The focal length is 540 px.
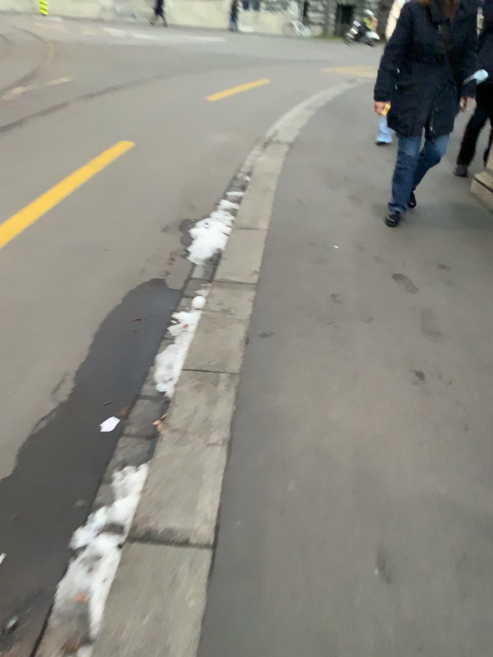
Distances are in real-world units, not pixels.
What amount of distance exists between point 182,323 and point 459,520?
154 centimetres

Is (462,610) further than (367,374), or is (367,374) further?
(367,374)

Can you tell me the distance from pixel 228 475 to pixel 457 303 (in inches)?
64.3

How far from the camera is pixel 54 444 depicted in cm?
192

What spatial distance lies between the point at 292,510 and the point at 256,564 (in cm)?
21

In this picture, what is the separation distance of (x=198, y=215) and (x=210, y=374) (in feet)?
6.70

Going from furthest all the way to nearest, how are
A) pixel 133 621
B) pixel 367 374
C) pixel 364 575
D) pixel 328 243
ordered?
pixel 328 243 → pixel 367 374 → pixel 364 575 → pixel 133 621

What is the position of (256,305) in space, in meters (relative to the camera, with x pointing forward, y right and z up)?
(2.65, 0.06, 0.08)

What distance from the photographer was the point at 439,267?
3.11 m

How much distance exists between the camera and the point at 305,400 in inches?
80.2

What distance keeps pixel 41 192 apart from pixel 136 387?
8.56 ft

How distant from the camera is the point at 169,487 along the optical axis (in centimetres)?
166

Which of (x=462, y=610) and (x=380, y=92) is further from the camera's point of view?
(x=380, y=92)

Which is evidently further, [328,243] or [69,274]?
[328,243]

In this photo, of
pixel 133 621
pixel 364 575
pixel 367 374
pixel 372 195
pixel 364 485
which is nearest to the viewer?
pixel 133 621

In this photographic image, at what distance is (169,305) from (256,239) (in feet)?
2.79

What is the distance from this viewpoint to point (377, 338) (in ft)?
7.97

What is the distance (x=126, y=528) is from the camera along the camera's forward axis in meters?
1.62

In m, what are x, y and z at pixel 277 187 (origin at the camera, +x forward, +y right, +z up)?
(4.27, 0.25, 1.06)

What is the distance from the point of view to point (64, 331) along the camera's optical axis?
8.37ft

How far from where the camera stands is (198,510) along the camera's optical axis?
1.58 m

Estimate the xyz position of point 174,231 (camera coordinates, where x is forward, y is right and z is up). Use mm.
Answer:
(3691, -483, 616)

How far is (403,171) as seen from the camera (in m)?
3.59
